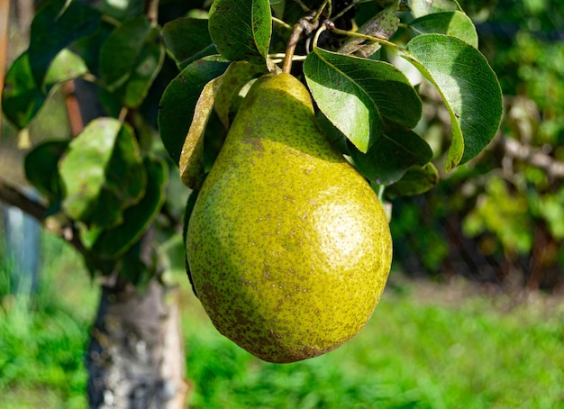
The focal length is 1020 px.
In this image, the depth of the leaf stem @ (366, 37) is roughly 39 cm.
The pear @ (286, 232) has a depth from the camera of 37 cm.
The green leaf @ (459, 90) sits 39 cm from the camera.
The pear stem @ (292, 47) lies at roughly 40 cm from the camera.
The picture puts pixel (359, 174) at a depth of 41 cm.
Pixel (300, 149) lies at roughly 40 cm from the camera.
